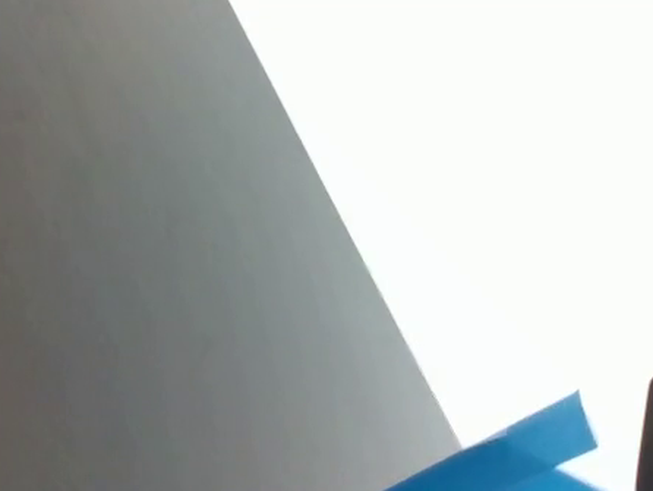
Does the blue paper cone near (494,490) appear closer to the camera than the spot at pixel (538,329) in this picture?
yes
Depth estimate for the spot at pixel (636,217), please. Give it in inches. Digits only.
24.2
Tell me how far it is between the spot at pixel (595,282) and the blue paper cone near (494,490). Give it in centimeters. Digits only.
39.8
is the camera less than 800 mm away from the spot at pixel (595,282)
yes
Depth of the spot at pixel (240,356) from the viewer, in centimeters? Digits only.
36.6
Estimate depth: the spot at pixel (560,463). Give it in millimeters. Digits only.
266
